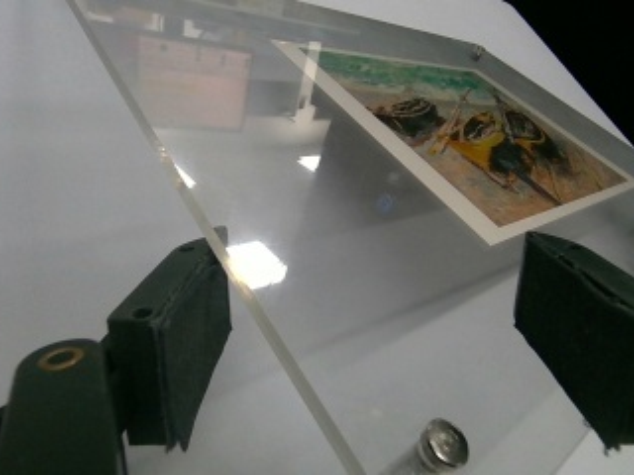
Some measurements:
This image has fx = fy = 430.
nearer of the small round metal stud at [442, 442] and point [541, 149]: small round metal stud at [442, 442]
depth at point [502, 190] (cm): 16.1
point [8, 313] observed depth (cm): 11.2
